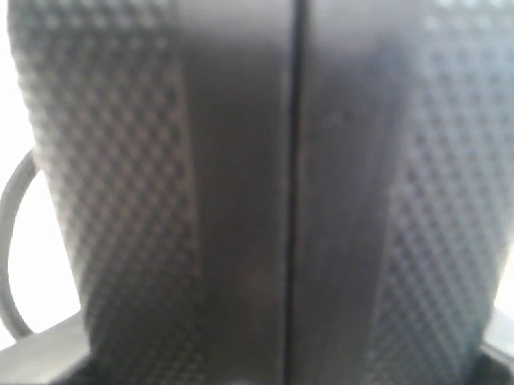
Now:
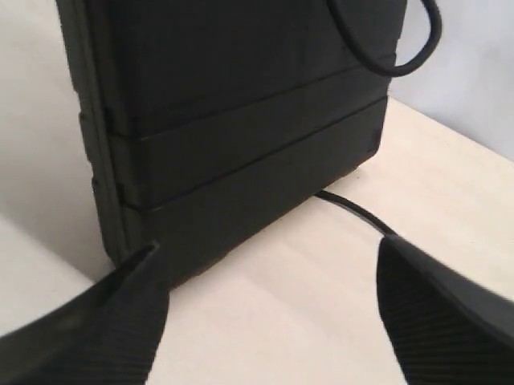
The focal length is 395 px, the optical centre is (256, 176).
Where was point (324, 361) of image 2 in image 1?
out of view
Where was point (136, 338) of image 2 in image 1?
on the gripper
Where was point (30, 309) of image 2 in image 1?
out of view
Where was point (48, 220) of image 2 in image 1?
out of view
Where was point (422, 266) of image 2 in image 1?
on the gripper
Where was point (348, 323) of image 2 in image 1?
out of view
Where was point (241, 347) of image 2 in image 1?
out of view
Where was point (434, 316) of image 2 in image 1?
on the gripper
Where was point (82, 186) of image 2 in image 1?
out of view
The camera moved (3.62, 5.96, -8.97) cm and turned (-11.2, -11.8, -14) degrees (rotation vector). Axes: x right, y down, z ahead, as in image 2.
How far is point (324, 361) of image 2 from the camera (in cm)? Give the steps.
Same point in image 1: out of view, so can't triangulate
Depth by eye ~ 25.9 cm
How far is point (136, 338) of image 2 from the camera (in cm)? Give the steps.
Same point in image 1: it moves with the camera, so can't triangulate
Depth by eye ~ 9.4 cm
